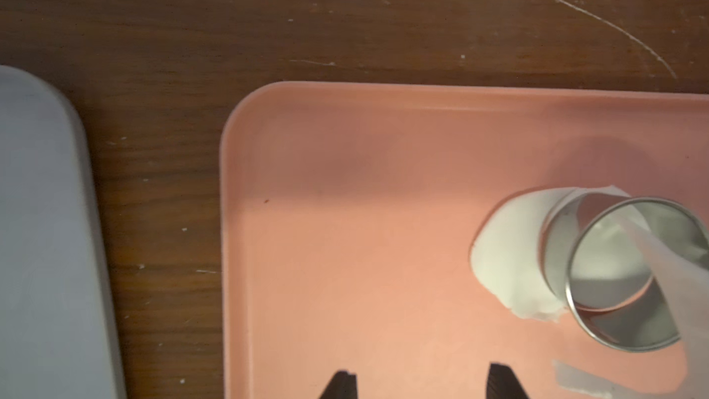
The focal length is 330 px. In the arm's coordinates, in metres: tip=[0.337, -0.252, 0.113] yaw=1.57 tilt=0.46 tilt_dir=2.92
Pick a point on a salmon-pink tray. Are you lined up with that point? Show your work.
Salmon-pink tray: at (366, 176)
Going straight down, the gripper lands at: (386, 274)
Offset right in the picture ≈ -0.011 m
Offset up in the picture ≈ 0.051 m
Picture right, in the arm's axes = (cos(yaw), sin(yaw)) = (cos(1.57), sin(1.57)) = (0.001, 1.000)
Picture up, in the arm's axes = (-sin(yaw), cos(yaw)) = (-1.000, 0.001)
Move = offset right × picture right + offset up × picture up = -0.011 × (0.001, 1.000) + 0.051 × (-1.000, 0.001) = (-0.051, -0.011) m
New position = tip + move = (0.337, -0.252) + (-0.051, -0.011) = (0.286, -0.263) m
Length of the move = √((-0.051)² + (-0.011)²) = 0.052 m
Lined up (within 0.02 m)? 0.052 ≥ 0.02, so no
